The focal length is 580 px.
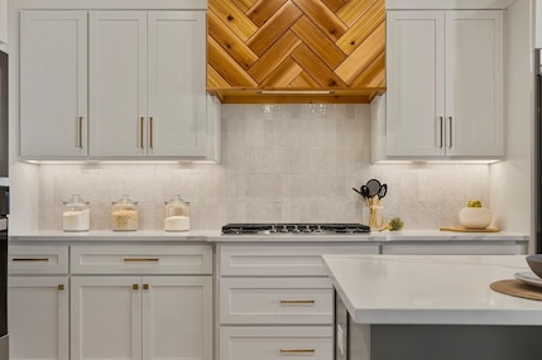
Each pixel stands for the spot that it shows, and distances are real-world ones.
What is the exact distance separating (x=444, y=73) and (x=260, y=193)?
4.65ft

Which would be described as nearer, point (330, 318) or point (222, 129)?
point (330, 318)

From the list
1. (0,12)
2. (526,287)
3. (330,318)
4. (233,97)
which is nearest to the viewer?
(526,287)

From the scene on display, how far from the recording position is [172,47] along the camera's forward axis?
3566 millimetres

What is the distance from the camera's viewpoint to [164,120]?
11.7ft

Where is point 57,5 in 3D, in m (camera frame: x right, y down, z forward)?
(-1.30, -1.06, 3.60)

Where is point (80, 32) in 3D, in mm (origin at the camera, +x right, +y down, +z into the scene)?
(-1158, -898, 3593)

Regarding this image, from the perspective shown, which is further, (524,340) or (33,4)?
(33,4)

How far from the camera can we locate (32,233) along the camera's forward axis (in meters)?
3.54

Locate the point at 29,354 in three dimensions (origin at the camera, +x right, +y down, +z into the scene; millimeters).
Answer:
(-1381, 1001, 3333)

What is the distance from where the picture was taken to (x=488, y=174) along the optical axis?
382cm

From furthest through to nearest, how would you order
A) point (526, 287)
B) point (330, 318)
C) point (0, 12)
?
point (330, 318) → point (0, 12) → point (526, 287)

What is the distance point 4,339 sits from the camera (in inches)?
80.7

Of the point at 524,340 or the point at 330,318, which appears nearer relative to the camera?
the point at 524,340

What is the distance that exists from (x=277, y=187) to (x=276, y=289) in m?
0.87

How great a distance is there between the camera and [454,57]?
3529 mm

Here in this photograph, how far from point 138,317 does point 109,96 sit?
4.41 feet

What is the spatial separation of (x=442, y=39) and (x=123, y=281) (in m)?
2.40

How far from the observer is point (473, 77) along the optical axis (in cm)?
352

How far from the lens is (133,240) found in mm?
3344

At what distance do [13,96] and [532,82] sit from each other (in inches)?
120

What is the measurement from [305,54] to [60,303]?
6.66ft

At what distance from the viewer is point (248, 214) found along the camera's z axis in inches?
154
